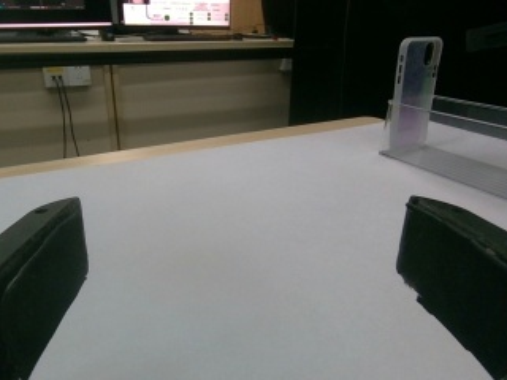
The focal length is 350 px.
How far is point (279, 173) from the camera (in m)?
0.410
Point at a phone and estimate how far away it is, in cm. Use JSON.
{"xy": [419, 59], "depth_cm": 44.0}
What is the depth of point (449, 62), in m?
1.029
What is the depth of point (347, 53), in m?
1.397
